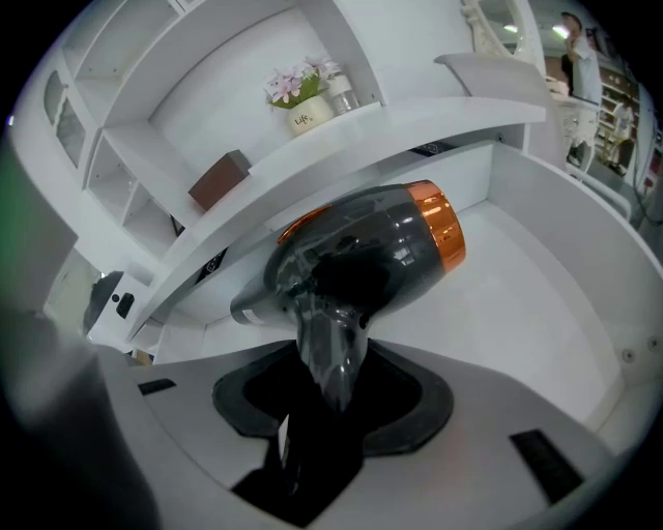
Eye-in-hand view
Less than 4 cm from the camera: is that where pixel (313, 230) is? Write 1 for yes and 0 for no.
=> 0
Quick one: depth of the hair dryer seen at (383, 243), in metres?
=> Around 0.073 m.
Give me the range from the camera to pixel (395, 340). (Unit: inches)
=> It's roughly 5.1 in from the lens.
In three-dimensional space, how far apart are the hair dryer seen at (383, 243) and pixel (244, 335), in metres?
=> Just about 0.226 m.
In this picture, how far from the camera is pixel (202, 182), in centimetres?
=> Approximately 38.9 cm.
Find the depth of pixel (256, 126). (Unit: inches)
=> Pixel (256, 126) sits about 17.2 in away.
